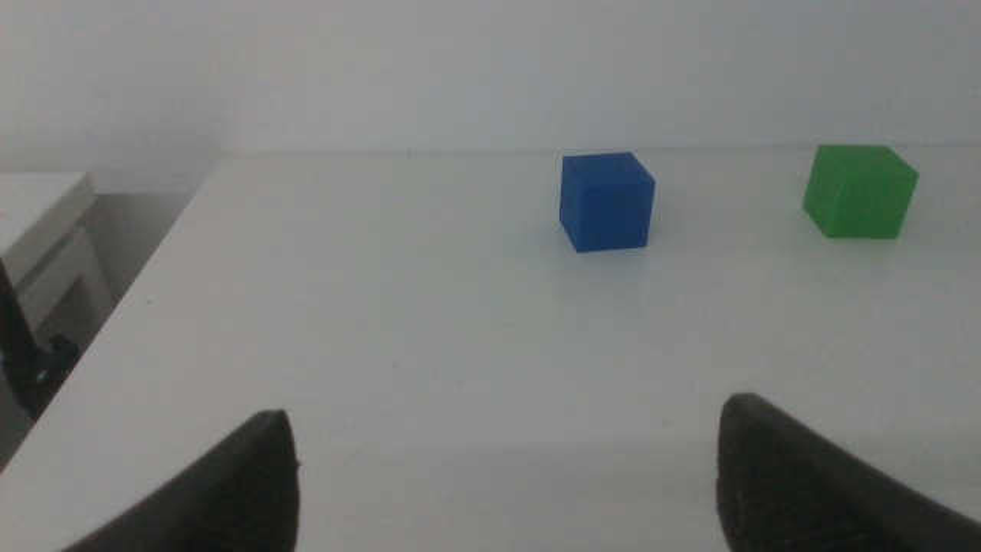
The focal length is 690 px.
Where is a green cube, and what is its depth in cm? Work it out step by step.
Location: (862, 190)
Opposite edges: (859, 238), (863, 146)
Size in the image = √((863 - 859)² + (238 - 146)²) = 92 px
Actual size ≈ 6.7 cm
Distance = focal length × actual size / size in the image = 690 × 6.7 / 92 = 50.2 cm
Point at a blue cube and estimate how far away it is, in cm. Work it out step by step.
Location: (607, 200)
Opposite edges: (604, 153), (610, 250)
Size in the image = √((610 - 604)² + (250 - 153)²) = 97 px
Actual size ≈ 7.0 cm
Distance = focal length × actual size / size in the image = 690 × 7.0 / 97 = 49.8 cm
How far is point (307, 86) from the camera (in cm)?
59.5
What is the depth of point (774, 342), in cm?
39.7
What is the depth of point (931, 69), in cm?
61.5
